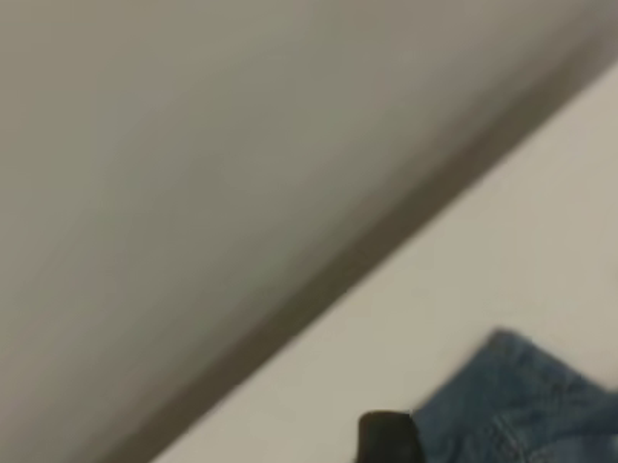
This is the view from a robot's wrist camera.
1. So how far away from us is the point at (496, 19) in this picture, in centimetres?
61.9
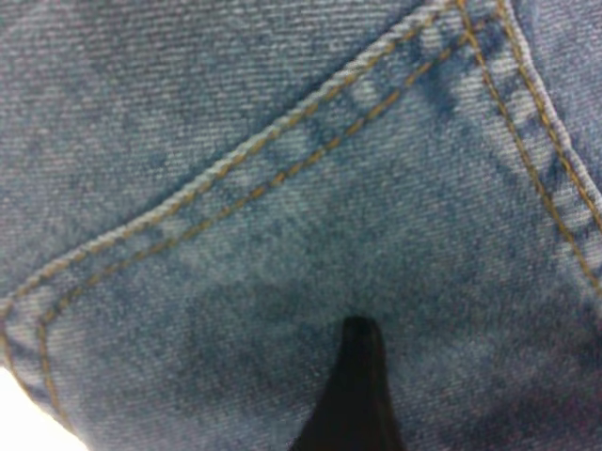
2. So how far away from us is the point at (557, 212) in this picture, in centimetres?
11.8
